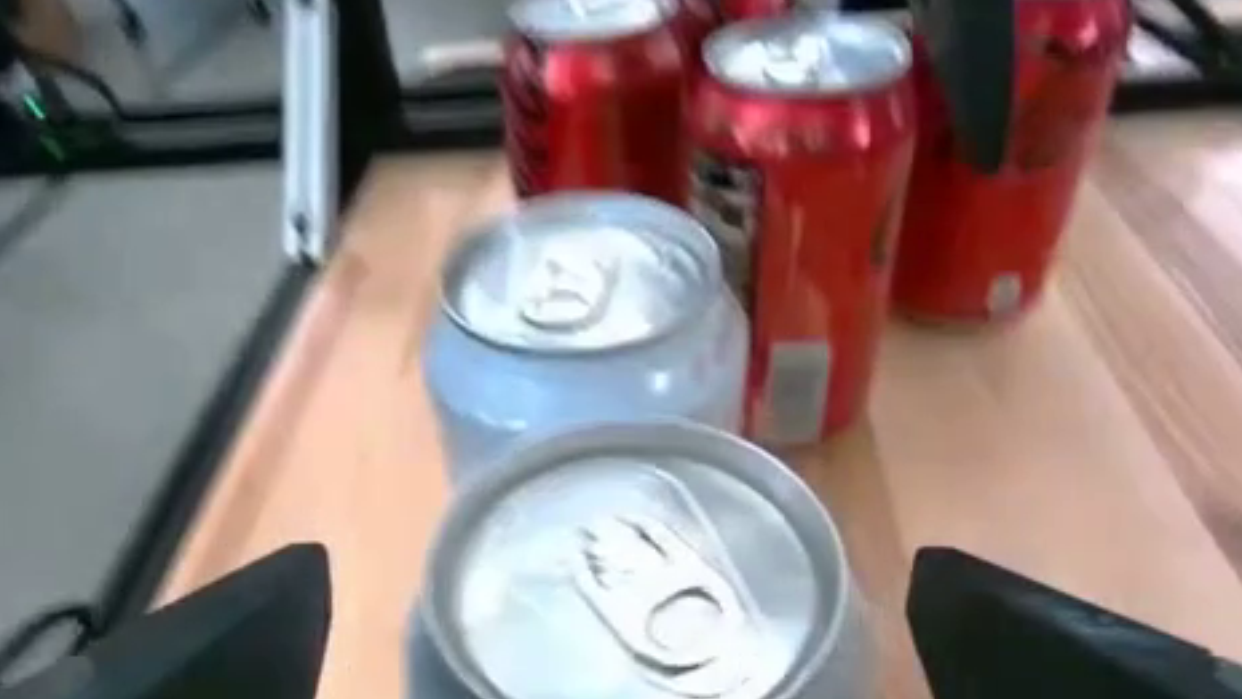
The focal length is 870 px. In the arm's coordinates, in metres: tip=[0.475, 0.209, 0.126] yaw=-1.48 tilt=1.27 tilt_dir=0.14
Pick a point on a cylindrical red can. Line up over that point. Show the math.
Cylindrical red can: pixel (804, 100)
Spot straight below the gripper: (624, 596)
Error right in the picture ≈ 0.057 m
Error up in the picture ≈ 0.152 m
Picture right, in the arm's axes = (cos(yaw), sin(yaw)) = (cos(-1.48), sin(-1.48)) = (0.091, -0.996)
Picture up, in the arm's axes = (-sin(yaw), cos(yaw)) = (0.996, 0.091)
Move = error right * picture right + error up * picture up = 0.057 * (0.091, -0.996) + 0.152 * (0.996, 0.091) = (0.157, -0.043) m
Target = tip + move = (0.475, 0.209) + (0.157, -0.043) = (0.632, 0.166) m
Length of the move = sqrt(0.157^2 + (-0.043)^2) = 0.163 m
Lined up before moving (within 0.02 m)? 0.163 >= 0.02, so no
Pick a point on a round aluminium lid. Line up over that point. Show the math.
Round aluminium lid: pixel (584, 274)
Spot straight below the gripper: (624, 596)
Error right in the picture ≈ -0.001 m
Error up in the picture ≈ 0.076 m
Picture right, in the arm's axes = (cos(yaw), sin(yaw)) = (cos(-1.48), sin(-1.48)) = (0.091, -0.996)
Picture up, in the arm's axes = (-sin(yaw), cos(yaw)) = (0.996, 0.091)
Move = error right * picture right + error up * picture up = -0.001 * (0.091, -0.996) + 0.076 * (0.996, 0.091) = (0.076, 0.008) m
Target = tip + move = (0.475, 0.209) + (0.076, 0.008) = (0.551, 0.217) m
Length of the move = sqrt(0.076^2 + 0.008^2) = 0.076 m
Lined up before moving (within 0.02 m)? 0.076 >= 0.02, so no
